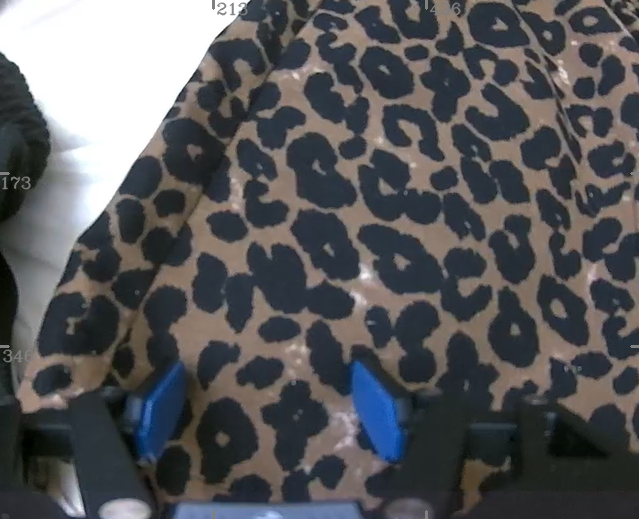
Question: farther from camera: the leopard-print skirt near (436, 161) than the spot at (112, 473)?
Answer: Yes.

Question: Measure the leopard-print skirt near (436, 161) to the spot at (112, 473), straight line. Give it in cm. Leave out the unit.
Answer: 15.6

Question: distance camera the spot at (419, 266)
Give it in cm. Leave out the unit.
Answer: 17.1

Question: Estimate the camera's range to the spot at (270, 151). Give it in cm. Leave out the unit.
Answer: 18.0

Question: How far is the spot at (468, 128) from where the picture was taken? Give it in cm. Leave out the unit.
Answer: 18.8

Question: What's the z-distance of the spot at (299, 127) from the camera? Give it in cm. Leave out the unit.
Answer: 18.3

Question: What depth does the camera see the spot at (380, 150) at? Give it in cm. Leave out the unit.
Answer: 18.4

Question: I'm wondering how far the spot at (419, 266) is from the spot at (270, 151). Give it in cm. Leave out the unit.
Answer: 6.8

